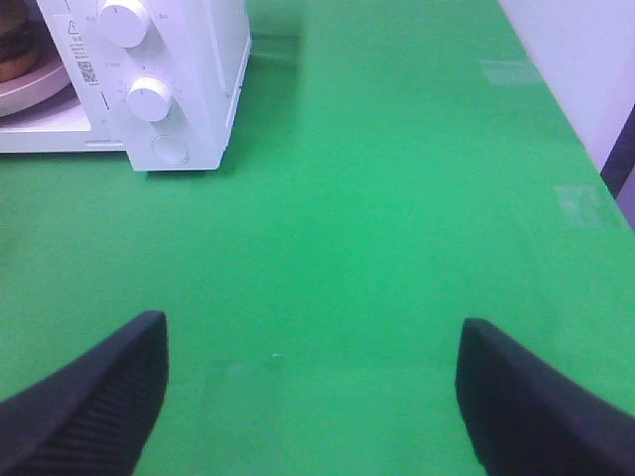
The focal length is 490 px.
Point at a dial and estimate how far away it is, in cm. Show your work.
Location: (150, 97)
Edges: (140, 118), (160, 81)
Span in pixels = sqrt((160 - 140)^2 + (118 - 81)^2) = 42 px
Real span: about 3.9 cm
Depth = focal length * real span / span in pixels = 490 * 3.9 / 42 = 45.5 cm
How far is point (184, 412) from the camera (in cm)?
35.9
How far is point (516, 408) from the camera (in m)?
0.095
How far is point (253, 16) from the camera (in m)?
0.795
